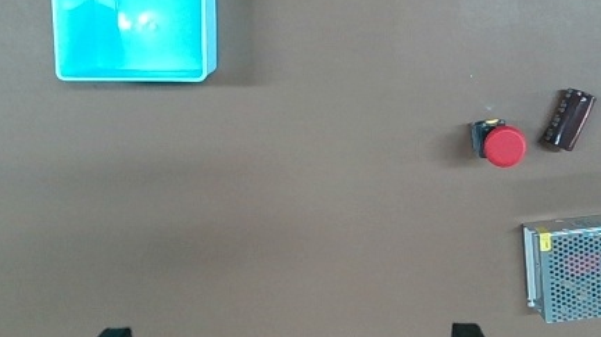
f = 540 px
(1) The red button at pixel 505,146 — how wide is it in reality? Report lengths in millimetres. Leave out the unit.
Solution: 40
